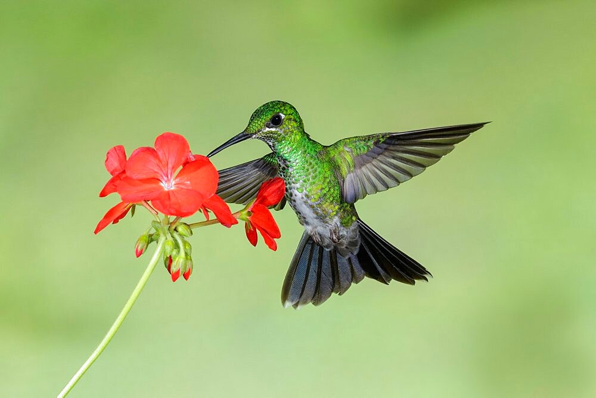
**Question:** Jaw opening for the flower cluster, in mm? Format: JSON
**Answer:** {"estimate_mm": 65}

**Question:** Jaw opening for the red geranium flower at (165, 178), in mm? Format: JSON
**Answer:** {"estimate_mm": 34}

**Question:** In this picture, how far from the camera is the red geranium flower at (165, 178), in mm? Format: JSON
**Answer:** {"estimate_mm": 366}

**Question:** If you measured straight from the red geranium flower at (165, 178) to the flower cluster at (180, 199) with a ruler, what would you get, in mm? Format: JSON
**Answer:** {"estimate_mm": 17}

